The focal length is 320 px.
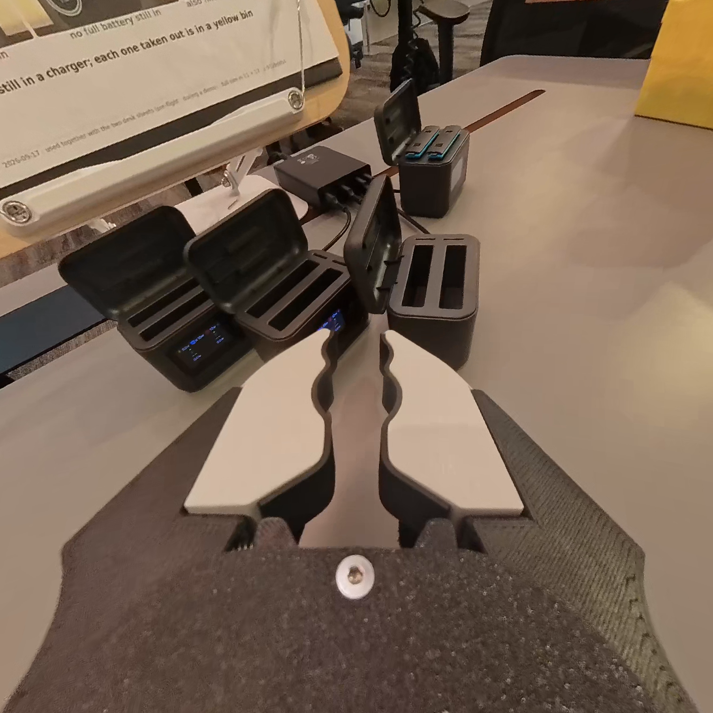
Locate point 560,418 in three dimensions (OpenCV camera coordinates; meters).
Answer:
(0.110, 0.034, 0.170)

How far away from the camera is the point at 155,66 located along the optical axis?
206mm

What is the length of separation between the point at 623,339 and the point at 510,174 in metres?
0.23

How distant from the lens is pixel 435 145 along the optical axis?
0.27 m

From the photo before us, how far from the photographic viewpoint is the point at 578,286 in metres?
0.22

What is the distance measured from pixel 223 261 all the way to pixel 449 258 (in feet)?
0.45

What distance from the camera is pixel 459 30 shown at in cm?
382.2

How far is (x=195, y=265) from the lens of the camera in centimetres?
17.2

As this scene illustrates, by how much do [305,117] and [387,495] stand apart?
299 mm

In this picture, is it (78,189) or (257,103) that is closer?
(78,189)

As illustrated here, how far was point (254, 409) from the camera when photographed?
0.09 metres

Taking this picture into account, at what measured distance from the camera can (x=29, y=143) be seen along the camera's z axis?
0.19m

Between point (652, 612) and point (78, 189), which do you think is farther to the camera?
point (78, 189)

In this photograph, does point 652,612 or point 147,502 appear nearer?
point 147,502

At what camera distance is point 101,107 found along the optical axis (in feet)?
0.65

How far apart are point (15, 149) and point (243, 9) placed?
17.2 cm

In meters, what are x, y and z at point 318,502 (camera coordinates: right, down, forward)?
(-0.009, 0.034, 0.073)

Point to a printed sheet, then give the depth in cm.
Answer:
(145, 60), 20.3 cm
